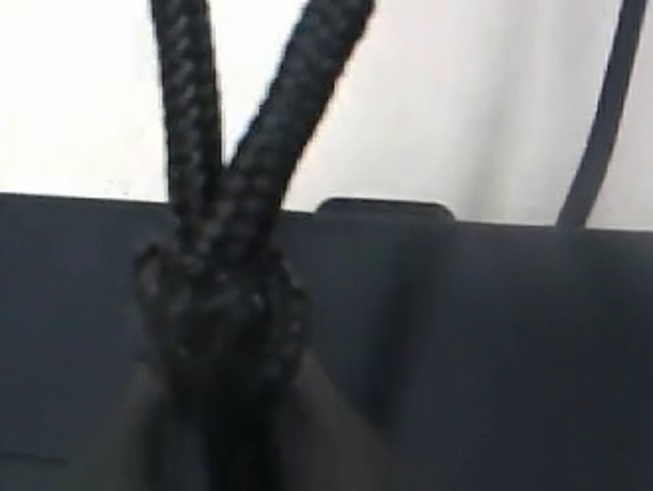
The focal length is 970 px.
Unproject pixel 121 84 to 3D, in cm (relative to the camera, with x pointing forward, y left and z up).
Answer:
(30.1, 6.5, 5.1)

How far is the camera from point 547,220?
269 mm

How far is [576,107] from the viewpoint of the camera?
28.4 centimetres

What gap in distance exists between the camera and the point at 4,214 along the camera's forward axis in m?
0.208

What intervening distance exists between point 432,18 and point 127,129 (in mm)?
100

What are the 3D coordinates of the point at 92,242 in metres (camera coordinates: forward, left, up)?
(0.202, 0.050, 0.001)

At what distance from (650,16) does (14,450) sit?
21.8cm

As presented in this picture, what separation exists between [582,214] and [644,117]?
0.036 metres

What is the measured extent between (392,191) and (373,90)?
0.036 meters

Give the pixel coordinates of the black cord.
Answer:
(186,62)

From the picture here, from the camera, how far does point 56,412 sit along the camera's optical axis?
188 millimetres

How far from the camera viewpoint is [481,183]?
275 millimetres

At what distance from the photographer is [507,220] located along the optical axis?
27.1 centimetres

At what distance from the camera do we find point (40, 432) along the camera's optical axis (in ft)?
0.612

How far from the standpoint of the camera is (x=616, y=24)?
0.973 feet
